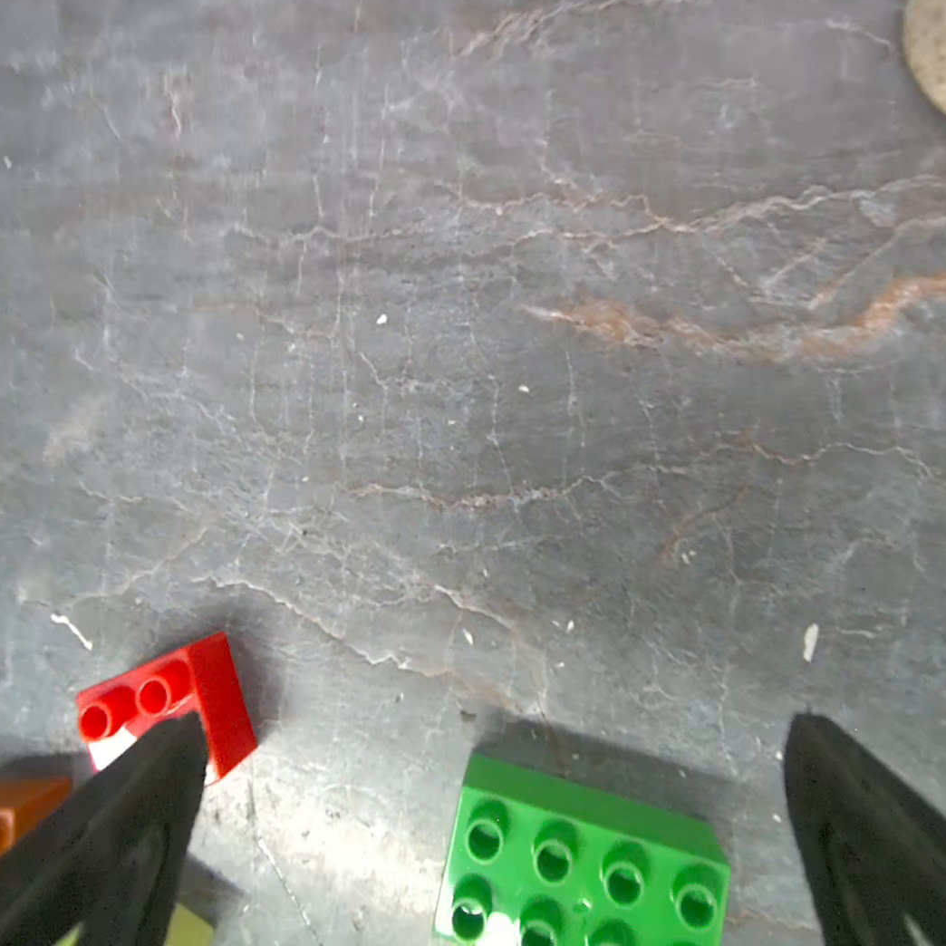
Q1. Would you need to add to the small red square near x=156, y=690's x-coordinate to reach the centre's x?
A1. Yes

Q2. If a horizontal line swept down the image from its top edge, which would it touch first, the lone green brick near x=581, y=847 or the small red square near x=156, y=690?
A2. The small red square

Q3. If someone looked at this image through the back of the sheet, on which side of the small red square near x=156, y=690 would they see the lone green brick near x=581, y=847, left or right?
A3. Left

